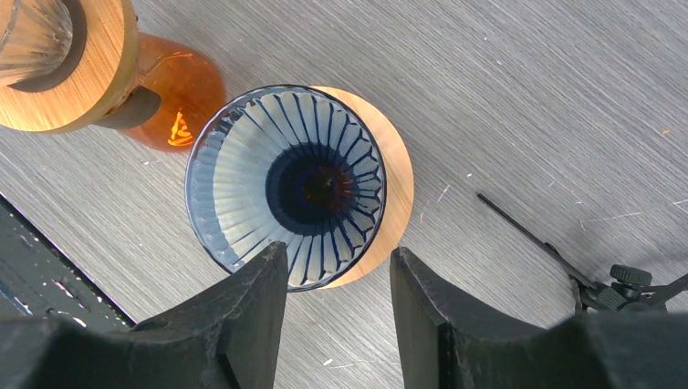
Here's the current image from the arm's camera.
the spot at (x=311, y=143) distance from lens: 224 mm
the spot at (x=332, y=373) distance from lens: 329 mm
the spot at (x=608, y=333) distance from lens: 33 mm
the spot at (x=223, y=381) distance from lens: 70 mm
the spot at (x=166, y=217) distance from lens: 345 mm
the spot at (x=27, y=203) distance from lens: 360 mm
